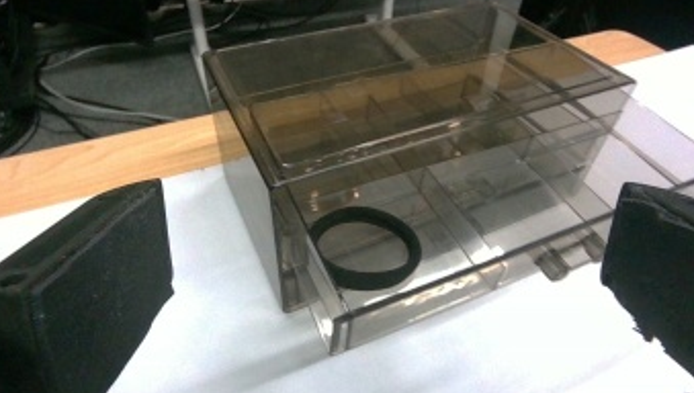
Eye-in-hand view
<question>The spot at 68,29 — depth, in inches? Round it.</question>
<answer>About 69 in.</answer>
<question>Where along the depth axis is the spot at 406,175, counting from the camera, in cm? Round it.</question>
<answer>23 cm from the camera.</answer>
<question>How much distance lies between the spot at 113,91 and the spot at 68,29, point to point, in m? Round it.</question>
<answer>It comes to 0.45 m.</answer>
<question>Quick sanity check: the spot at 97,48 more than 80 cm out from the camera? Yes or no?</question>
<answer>Yes.</answer>
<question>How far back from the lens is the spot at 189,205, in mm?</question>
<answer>About 322 mm.</answer>
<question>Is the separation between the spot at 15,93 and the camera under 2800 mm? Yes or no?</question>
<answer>Yes.</answer>
